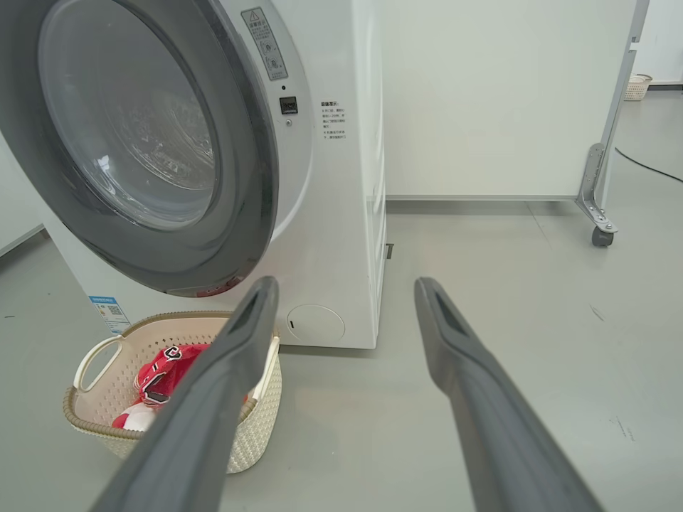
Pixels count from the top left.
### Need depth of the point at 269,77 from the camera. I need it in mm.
Around 416 millimetres.

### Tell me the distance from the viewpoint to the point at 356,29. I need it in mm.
Roughly 367 millimetres from the viewpoint.

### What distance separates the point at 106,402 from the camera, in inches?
Roughly 20.2 inches.

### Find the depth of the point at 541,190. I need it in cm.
That's 101.6 centimetres.

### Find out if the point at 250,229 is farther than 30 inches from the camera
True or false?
False.

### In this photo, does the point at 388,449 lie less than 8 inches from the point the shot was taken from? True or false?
False.

